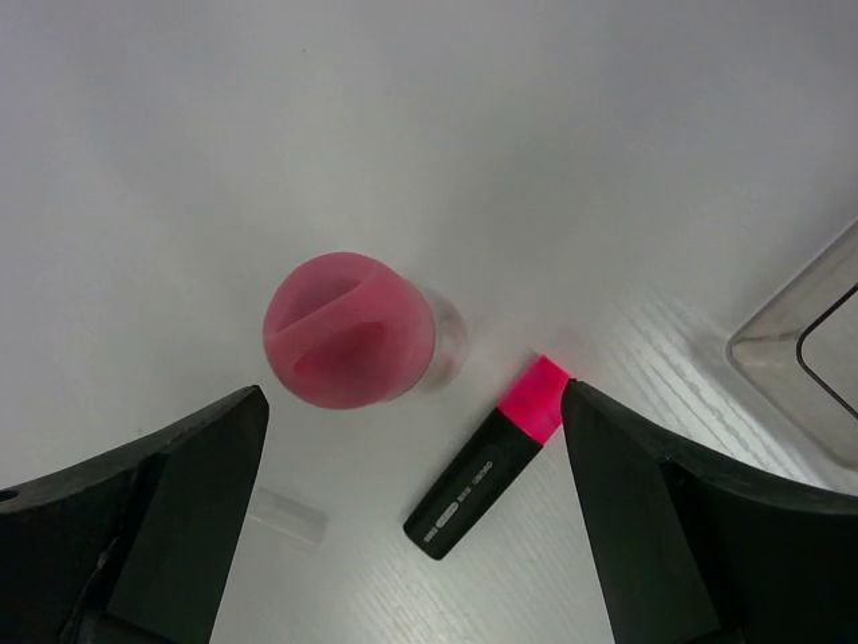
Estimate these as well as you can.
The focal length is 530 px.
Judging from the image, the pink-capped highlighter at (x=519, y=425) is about 10.3 centimeters long.
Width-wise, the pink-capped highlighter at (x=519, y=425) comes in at 2.5 centimeters.
